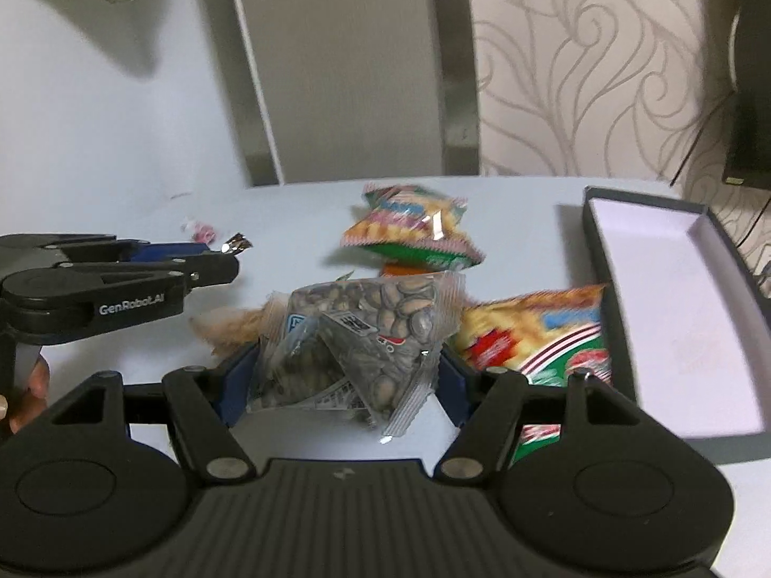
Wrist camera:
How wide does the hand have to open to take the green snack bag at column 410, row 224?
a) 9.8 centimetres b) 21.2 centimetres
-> a
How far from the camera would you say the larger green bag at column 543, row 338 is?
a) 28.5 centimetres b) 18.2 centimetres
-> b
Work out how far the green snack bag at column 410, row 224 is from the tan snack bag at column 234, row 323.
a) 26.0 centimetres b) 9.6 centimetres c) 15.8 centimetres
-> c
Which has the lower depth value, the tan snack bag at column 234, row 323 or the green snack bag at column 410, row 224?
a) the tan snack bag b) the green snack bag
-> a
